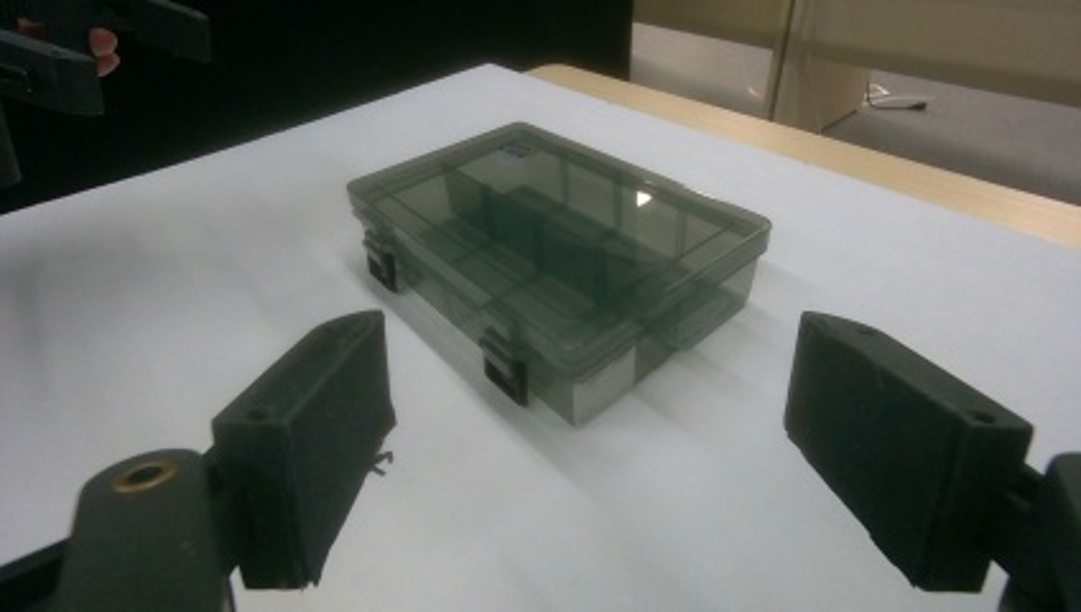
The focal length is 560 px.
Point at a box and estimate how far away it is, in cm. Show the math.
Pixel: (582, 263)
Edge pixels: (349, 194), (705, 335)
Apparent span = √((705 − 349)² + (335 − 194)²) = 383 px
Actual span ≈ 21.8 cm
Distance = focal length × actual span ÷ apparent span = 560 × 21.8 ÷ 383 = 31.9 cm
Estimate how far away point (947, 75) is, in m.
1.29
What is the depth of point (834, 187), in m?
0.38
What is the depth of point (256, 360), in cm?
29.2
